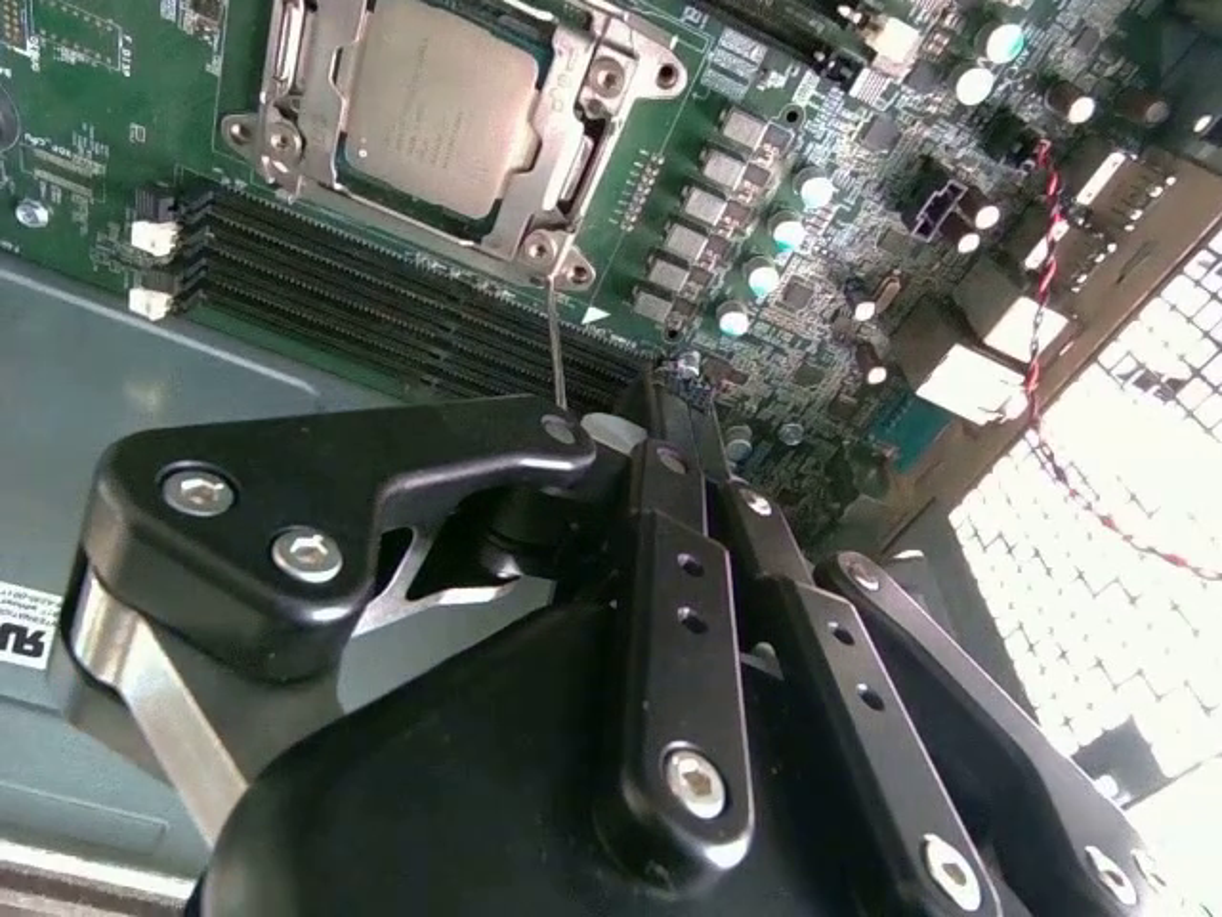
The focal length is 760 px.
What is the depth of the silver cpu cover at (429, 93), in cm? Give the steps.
Actual size ~ 8.3 cm
Edge pixels: (269, 33), (605, 160)
Size in the image = sqrt((605 - 269)**2 + (160 - 33)**2) = 359 px
Depth = focal length * actual size / size in the image = 760 * 8.3 / 359 = 17.6 cm
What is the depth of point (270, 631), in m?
0.066
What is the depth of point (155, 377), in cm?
21.0
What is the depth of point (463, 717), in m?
0.067
